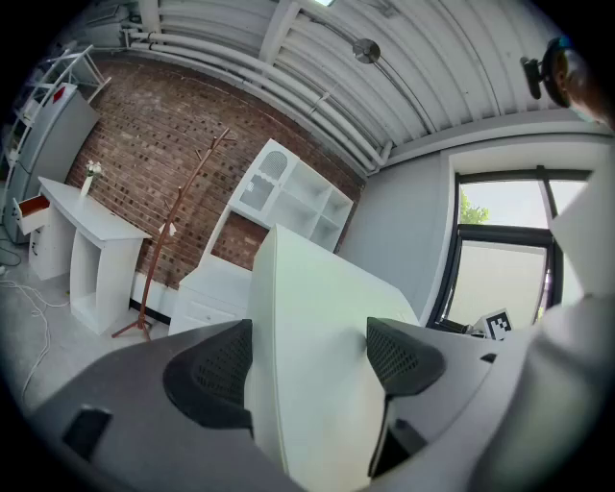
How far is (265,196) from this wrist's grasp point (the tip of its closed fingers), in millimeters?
1120

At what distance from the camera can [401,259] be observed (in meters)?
1.127

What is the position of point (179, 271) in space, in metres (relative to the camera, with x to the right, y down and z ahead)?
(-1.195, 0.226, 1.071)

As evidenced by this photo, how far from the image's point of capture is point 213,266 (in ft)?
3.657

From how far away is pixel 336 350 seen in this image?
0.076m

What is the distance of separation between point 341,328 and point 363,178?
227.0cm

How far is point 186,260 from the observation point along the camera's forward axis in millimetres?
1103

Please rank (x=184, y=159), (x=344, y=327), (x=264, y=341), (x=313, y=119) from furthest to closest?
1. (x=313, y=119)
2. (x=184, y=159)
3. (x=344, y=327)
4. (x=264, y=341)

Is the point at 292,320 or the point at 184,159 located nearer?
the point at 292,320

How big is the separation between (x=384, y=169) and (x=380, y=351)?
2264 mm

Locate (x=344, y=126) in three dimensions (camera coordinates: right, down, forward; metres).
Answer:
(0.362, -1.231, 1.210)

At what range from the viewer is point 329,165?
5.478 ft

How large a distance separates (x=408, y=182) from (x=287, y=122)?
154.3 cm

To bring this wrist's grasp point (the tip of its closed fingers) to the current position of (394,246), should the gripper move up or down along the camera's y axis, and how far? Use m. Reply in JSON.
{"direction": "up", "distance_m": 0.058}

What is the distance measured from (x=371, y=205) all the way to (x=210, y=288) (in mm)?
1832

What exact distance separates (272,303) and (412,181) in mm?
1856

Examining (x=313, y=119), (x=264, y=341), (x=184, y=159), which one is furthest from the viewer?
(x=313, y=119)

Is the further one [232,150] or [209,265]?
[232,150]

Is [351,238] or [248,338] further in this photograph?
[351,238]

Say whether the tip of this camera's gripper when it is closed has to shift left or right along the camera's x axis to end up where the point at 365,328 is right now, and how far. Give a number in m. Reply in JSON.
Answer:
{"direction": "right", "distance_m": 0.036}

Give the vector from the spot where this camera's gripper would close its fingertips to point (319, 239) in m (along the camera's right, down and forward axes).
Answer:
(0.109, -0.134, 1.500)

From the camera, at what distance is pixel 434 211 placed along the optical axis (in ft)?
3.330

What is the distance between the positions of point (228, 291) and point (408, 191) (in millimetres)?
1868

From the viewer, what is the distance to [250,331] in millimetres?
79

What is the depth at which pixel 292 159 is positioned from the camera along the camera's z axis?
1133mm

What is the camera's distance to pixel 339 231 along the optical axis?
1438 millimetres

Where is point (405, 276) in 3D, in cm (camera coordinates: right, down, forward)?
(77.6, 23.7, 104.2)
